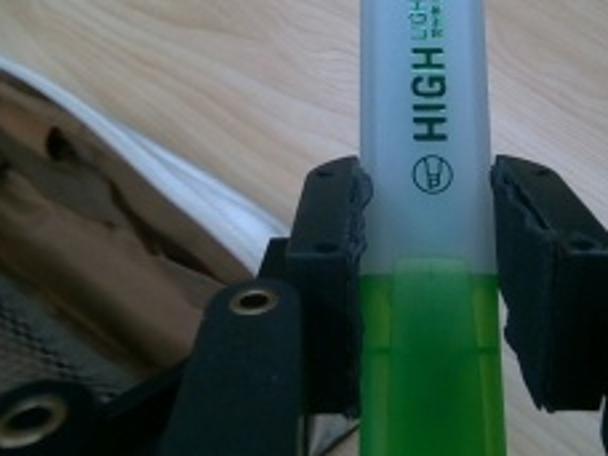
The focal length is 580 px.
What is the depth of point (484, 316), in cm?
8.6
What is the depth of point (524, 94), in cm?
30.1
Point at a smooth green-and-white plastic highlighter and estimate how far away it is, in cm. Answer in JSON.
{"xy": [430, 332], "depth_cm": 8.5}
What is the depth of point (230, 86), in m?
0.316
